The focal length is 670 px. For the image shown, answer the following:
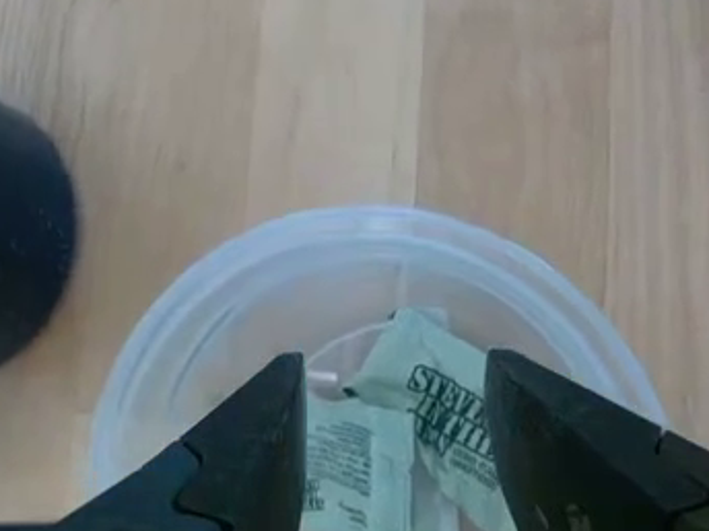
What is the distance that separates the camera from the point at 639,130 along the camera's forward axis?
0.542 ft

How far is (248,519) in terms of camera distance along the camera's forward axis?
0.065 meters

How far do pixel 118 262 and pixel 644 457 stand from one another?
0.158 meters

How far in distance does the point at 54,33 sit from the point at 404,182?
12.6 cm

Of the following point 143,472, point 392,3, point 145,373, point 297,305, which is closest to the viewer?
point 143,472

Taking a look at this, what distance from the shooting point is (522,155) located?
0.559 feet

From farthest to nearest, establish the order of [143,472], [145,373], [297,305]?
[297,305] → [145,373] → [143,472]

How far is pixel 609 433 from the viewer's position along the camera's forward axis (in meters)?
0.075

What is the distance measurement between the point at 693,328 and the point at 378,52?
106mm

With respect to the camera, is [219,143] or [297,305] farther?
[219,143]

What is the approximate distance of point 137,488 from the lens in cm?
6.3

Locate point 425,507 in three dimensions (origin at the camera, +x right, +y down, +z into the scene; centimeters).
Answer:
(1.6, 5.5, 15.2)

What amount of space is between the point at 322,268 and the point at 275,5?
0.096 meters

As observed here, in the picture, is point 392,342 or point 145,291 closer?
point 392,342

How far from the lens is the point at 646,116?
0.165 m

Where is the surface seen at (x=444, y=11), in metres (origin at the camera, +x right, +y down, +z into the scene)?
(0.024, -0.069, 0.180)

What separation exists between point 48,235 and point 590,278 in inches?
5.69

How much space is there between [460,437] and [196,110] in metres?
0.117

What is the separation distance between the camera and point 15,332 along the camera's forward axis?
18.7 centimetres

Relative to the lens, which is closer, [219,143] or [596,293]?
[596,293]

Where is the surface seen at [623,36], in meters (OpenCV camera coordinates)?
(0.068, -0.058, 0.169)

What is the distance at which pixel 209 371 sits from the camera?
144mm

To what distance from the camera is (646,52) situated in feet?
0.549
